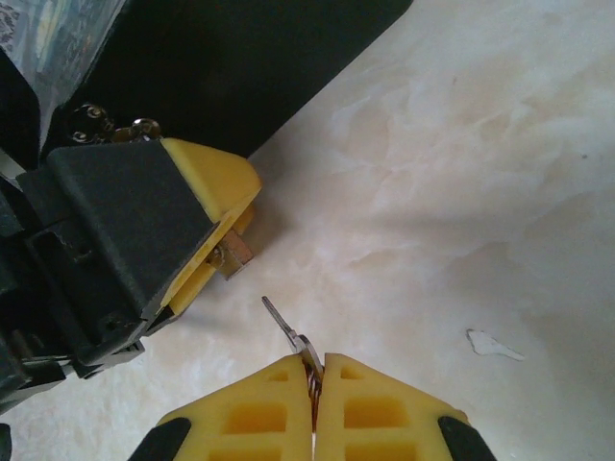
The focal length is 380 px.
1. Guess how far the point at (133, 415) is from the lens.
About 258 millimetres.
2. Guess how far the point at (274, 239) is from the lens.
About 182 millimetres.
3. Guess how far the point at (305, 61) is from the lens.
About 154 millimetres.
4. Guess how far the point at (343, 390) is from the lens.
About 73 millimetres.
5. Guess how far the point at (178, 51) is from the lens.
About 127 millimetres.
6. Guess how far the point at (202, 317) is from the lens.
About 216 millimetres.
